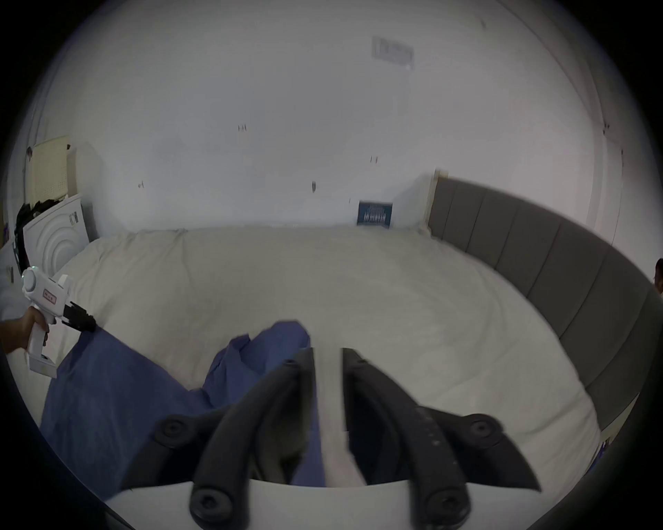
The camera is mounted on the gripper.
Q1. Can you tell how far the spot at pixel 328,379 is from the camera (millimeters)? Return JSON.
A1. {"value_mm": 254}

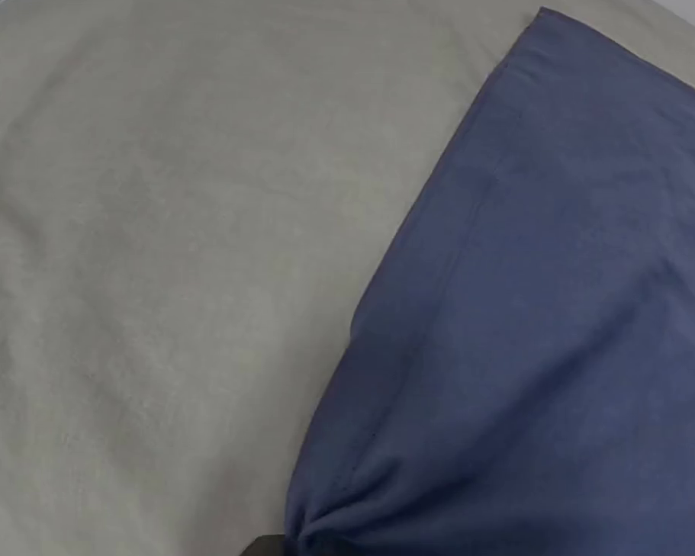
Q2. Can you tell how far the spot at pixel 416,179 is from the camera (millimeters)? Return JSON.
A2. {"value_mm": 185}

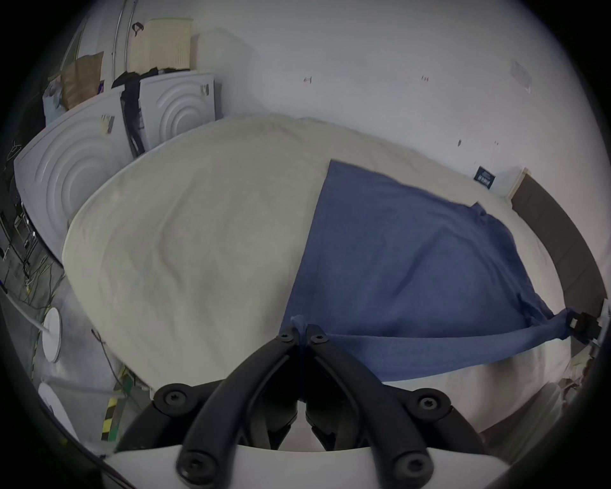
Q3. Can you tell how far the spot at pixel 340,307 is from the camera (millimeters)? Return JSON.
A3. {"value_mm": 190}

